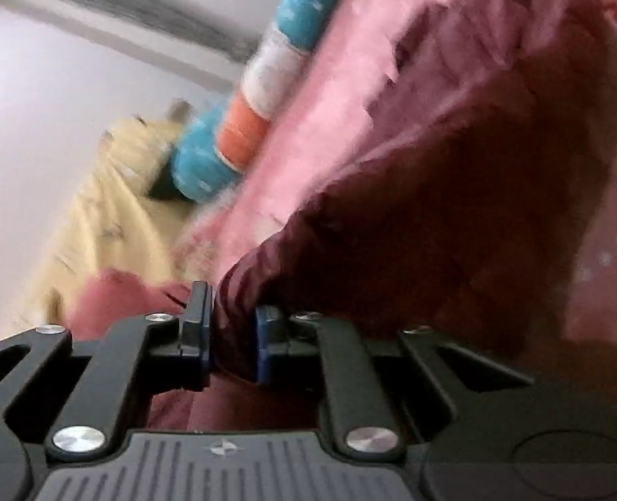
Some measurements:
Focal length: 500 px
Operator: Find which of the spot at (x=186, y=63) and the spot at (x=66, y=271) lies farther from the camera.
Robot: the spot at (x=186, y=63)
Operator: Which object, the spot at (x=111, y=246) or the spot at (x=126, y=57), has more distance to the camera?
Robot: the spot at (x=126, y=57)
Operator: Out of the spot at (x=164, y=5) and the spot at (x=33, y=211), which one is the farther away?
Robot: the spot at (x=164, y=5)
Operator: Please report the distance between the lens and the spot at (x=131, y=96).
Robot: 2.45 metres
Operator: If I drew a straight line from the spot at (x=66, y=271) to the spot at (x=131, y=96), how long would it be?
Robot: 1.20 metres
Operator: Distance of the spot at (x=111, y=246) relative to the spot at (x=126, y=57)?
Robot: 1.40 metres
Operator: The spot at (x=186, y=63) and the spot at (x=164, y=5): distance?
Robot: 0.38 metres
